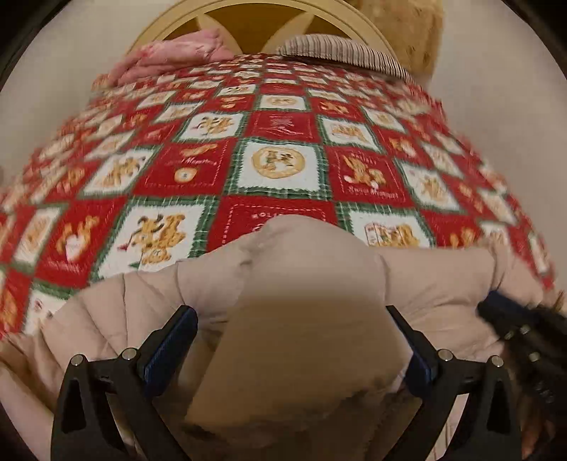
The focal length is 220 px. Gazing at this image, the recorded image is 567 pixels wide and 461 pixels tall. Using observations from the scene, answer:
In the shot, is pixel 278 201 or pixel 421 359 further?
pixel 278 201

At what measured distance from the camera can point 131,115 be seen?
26.9cm

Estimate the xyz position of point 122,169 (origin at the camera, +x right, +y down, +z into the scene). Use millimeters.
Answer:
(-183, -84, 186)

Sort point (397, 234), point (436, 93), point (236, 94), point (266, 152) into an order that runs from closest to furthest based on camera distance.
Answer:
1. point (397, 234)
2. point (266, 152)
3. point (236, 94)
4. point (436, 93)

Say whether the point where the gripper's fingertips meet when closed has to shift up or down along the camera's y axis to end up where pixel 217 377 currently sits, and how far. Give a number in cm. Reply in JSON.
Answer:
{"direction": "down", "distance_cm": 2.2}

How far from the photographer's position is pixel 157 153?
0.207m

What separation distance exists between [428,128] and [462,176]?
0.550ft

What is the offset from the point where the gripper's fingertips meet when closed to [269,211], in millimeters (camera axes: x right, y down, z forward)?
(-12, -61, 39)

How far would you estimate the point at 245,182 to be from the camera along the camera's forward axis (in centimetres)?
18.6

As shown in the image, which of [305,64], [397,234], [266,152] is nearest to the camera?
[397,234]

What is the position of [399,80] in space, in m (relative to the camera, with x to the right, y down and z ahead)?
(0.508, -0.736, 0.678)

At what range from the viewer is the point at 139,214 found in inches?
6.19

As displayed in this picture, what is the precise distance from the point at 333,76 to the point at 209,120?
485mm

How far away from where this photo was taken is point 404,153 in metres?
0.250

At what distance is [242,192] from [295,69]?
597 millimetres

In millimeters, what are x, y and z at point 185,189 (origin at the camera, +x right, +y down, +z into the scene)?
(-89, -49, 177)

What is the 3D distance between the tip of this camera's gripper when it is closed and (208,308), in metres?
0.046

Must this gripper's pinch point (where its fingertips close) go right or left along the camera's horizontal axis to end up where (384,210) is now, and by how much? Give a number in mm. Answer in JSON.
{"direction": "right", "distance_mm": 89}

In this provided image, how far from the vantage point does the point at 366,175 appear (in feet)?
0.689

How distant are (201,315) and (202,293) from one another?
0.48 inches

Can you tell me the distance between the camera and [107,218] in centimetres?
15.1

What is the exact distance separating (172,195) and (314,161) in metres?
0.140

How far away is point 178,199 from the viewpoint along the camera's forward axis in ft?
0.556

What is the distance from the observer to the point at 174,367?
0.074 m

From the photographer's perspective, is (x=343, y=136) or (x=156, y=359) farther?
(x=343, y=136)

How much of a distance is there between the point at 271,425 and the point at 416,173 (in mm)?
282

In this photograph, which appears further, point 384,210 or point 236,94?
point 236,94
